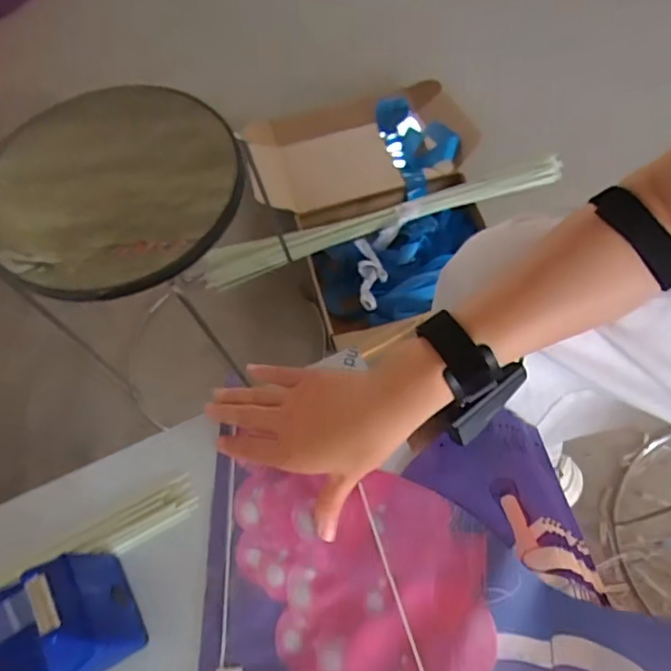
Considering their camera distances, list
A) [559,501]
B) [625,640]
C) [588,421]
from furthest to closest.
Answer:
[588,421], [559,501], [625,640]

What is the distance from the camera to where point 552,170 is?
1049mm

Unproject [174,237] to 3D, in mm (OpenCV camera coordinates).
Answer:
(-165, -102, 607)

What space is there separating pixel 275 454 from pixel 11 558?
0.22m

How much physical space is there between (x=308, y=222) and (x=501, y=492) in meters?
0.77

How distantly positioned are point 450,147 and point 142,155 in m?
0.67

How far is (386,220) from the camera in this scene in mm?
1029

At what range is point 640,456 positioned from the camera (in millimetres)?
833

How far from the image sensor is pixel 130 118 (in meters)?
0.72

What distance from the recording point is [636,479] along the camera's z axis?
2.721ft

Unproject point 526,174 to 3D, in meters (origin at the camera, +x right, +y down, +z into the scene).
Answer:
(0.364, -0.306, 1.045)

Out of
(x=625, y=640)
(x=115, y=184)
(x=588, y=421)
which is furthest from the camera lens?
(x=115, y=184)

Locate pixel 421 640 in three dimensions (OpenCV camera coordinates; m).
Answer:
(0.059, 0.208, 0.367)

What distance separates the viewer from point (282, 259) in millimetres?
1029

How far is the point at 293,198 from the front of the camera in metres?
1.33

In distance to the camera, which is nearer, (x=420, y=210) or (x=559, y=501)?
(x=559, y=501)

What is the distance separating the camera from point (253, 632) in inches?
15.27

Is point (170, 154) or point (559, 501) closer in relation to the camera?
point (559, 501)

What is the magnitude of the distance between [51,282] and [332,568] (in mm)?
414

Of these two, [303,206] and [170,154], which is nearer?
[170,154]

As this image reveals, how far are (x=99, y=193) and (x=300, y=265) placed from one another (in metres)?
0.40

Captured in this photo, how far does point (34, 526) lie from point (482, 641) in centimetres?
34.5

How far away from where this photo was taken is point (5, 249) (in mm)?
625
